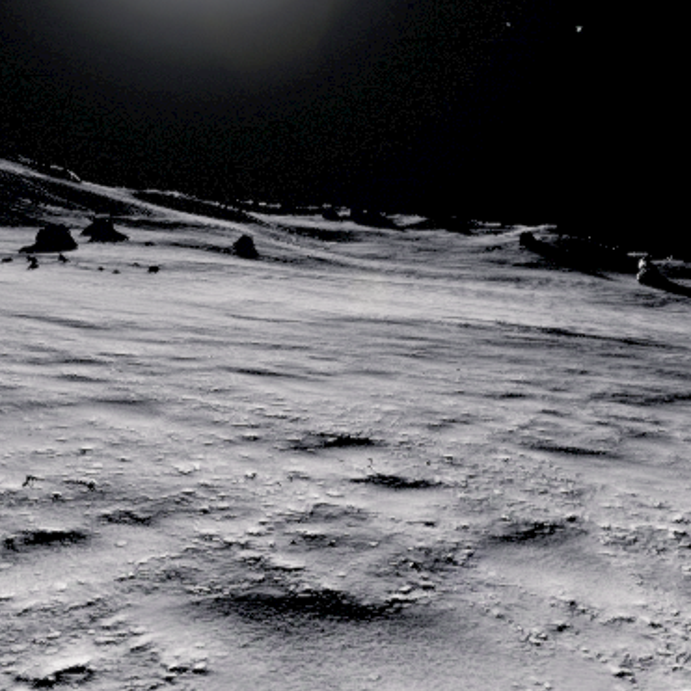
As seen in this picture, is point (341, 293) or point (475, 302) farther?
point (475, 302)

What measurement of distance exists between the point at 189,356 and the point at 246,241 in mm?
43571

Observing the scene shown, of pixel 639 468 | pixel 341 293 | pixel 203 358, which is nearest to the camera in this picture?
pixel 639 468

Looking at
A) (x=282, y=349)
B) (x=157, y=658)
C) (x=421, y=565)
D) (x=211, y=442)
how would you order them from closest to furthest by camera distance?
1. (x=157, y=658)
2. (x=421, y=565)
3. (x=211, y=442)
4. (x=282, y=349)

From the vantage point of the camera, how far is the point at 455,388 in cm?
878

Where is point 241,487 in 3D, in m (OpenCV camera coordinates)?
(-0.69, 0.97, 4.05)

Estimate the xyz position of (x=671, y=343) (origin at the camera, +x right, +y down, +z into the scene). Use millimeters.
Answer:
(11334, -59, 19695)

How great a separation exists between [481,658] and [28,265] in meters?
24.7

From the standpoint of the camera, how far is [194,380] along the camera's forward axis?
7389 mm

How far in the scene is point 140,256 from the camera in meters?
34.5

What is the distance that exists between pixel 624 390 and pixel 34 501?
9678 mm

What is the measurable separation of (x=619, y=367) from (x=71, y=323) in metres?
11.2

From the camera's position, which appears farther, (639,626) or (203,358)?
(203,358)

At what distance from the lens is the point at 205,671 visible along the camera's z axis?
2126 millimetres

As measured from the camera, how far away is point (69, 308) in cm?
1299

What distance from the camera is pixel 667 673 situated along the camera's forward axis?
2281 millimetres

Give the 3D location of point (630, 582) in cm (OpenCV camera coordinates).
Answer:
(162, 135, 311)

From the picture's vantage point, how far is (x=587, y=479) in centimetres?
497

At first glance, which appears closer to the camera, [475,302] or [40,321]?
[40,321]

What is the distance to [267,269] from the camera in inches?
1386

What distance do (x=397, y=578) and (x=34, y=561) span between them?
67.1 inches

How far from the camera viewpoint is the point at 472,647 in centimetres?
238

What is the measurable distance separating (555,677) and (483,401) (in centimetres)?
592
